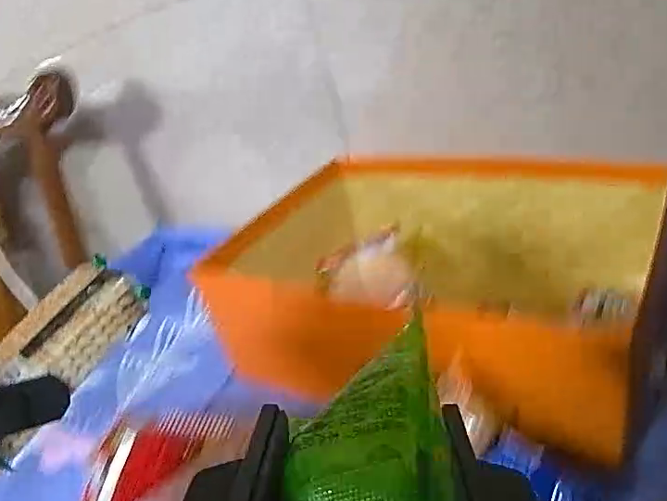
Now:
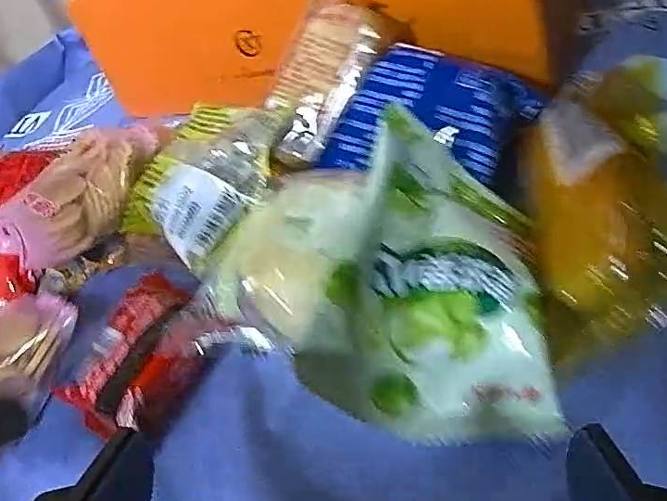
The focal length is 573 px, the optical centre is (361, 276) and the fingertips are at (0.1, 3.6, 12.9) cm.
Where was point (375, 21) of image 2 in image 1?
[487, 414]
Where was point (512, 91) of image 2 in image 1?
[591, 499]
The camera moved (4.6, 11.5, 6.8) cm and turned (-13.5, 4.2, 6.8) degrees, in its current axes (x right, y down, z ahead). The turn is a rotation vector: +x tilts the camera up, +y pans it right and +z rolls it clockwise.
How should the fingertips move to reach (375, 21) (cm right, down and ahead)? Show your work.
In image 1: (487, 414)
Lens distortion: too large to triangulate
Depth by eye ≈ 25.1 cm
Right of the camera ≈ 0.7 cm
Down from the camera ≈ -12.0 cm
From the fingertips = (right, down, depth) - fingertips = (0.7, -12.0, 25.1) - (0.1, 3.6, 12.9) = (0.6, -15.6, 12.2) cm
Is that point where the fingertips would close? no
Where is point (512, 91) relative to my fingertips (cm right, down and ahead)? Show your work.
In image 1: (591, 499)
Lens distortion: too large to triangulate
Depth by eye ≈ 22.6 cm
Right of the camera ≈ 6.4 cm
Down from the camera ≈ -7.8 cm
From the fingertips = (right, down, depth) - fingertips = (6.4, -7.8, 22.6) - (0.1, 3.6, 12.9) = (6.3, -11.4, 9.7) cm
Is that point where the fingertips would close? no
